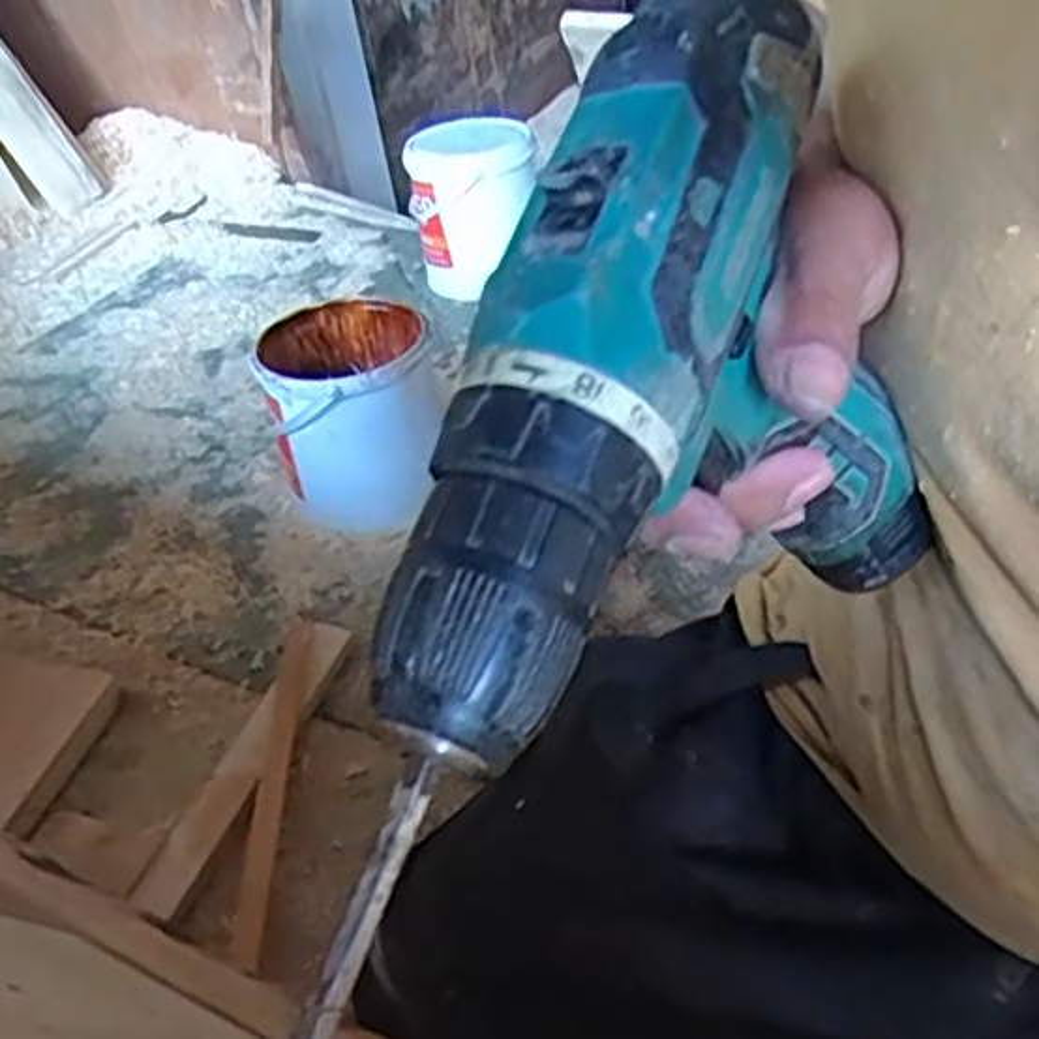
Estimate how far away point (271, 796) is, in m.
0.891
